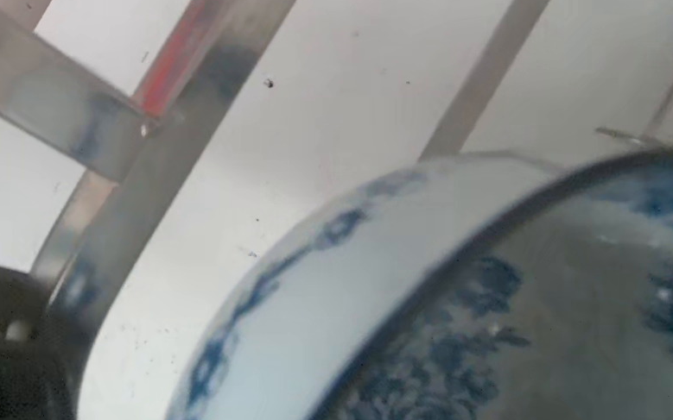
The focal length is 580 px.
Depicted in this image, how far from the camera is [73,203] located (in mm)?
100

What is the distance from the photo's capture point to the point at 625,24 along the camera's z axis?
0.227 metres

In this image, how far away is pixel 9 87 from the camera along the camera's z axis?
82 mm

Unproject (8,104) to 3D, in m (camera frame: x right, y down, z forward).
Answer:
(-0.052, -0.015, 0.083)

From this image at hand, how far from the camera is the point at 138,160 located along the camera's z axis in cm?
9.8

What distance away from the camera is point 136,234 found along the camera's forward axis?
3.98 inches

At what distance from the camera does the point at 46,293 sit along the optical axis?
0.322 ft

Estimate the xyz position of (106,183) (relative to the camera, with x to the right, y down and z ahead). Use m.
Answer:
(-0.040, -0.004, 0.097)

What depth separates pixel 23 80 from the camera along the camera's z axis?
0.083 m

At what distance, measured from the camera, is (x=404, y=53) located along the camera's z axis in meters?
0.268

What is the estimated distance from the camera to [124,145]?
0.315 feet
